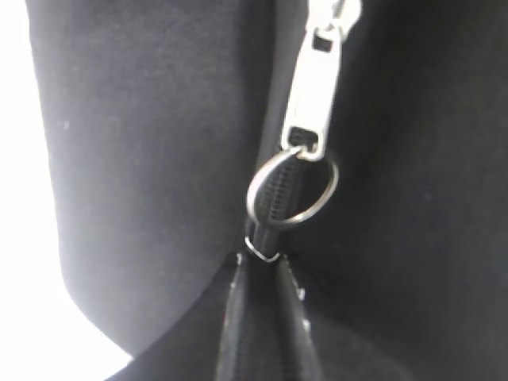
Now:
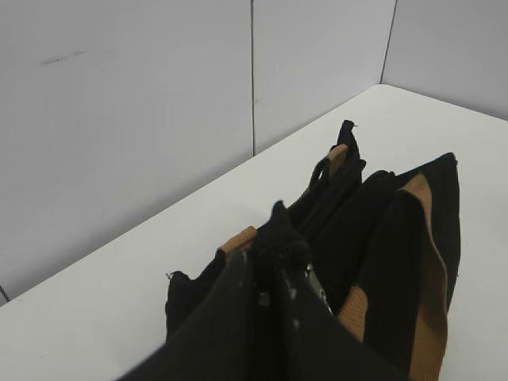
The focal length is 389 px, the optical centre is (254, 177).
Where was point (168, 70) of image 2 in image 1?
out of view
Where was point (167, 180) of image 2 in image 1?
out of view
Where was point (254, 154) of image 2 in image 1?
out of view
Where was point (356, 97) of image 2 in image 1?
out of view
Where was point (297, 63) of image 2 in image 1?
out of view
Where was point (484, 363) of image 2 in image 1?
out of view
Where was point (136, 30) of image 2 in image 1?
out of view
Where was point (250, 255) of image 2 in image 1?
on the gripper
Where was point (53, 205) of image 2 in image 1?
out of view
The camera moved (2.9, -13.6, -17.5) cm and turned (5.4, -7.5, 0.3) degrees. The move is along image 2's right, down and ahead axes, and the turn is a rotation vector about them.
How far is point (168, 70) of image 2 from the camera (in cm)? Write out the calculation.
In image 1: out of view, so can't triangulate
Depth by eye ≈ 47.8 cm
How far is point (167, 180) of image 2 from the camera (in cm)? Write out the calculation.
In image 1: out of view, so can't triangulate
Depth by eye ≈ 55.1 cm
